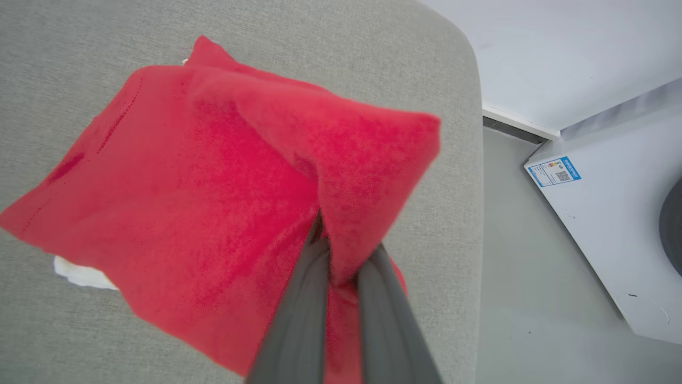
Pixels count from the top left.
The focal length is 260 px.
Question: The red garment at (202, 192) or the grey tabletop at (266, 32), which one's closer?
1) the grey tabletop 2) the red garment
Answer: 2

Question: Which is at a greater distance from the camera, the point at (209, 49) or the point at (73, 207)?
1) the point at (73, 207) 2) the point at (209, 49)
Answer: 2

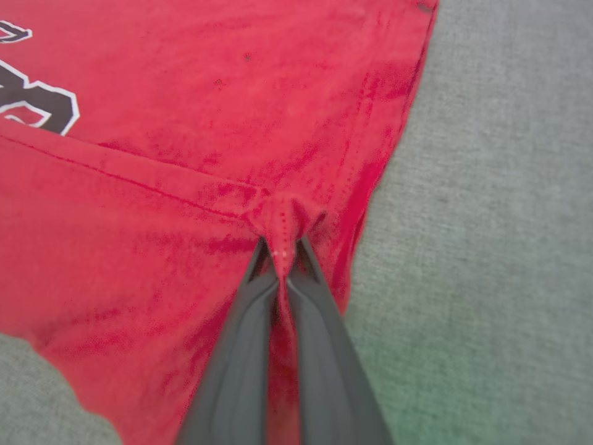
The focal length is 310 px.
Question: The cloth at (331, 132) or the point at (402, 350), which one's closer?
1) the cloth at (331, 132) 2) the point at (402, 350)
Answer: 2

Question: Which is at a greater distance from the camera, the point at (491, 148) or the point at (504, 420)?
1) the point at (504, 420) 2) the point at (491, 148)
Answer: 2

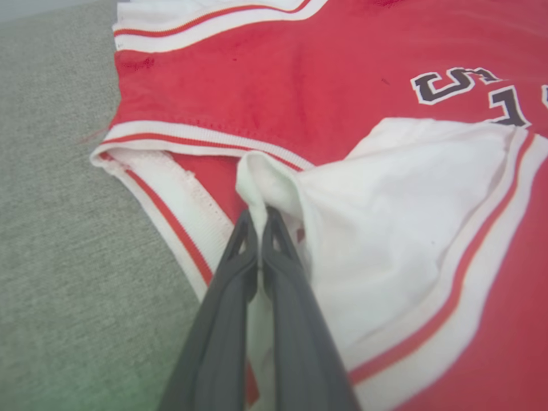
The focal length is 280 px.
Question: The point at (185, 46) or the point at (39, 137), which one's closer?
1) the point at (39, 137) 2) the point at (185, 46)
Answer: 1

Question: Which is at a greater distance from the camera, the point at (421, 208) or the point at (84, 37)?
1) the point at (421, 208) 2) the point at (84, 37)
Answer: 2

